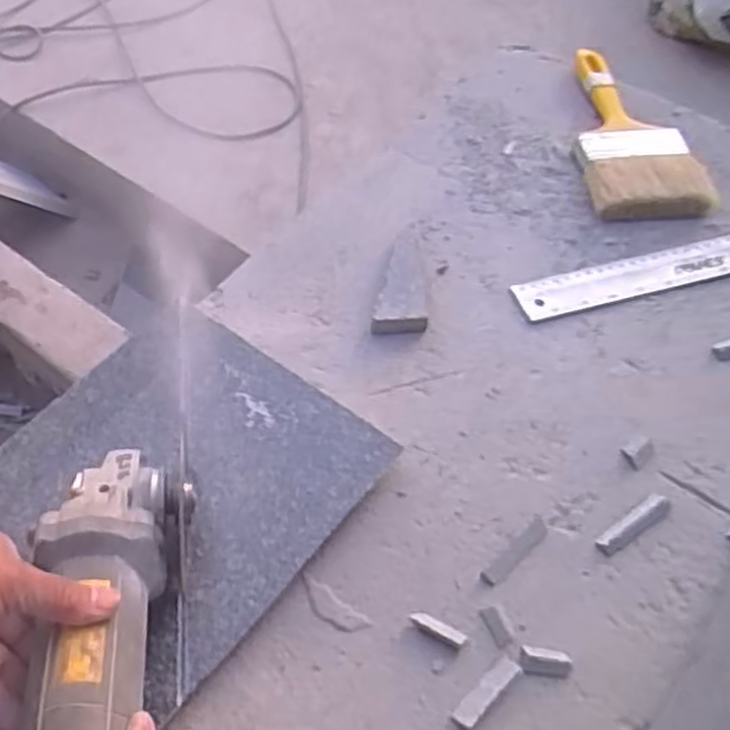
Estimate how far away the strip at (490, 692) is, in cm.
45.8
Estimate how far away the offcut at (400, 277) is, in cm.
63.4
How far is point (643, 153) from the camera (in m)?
0.71
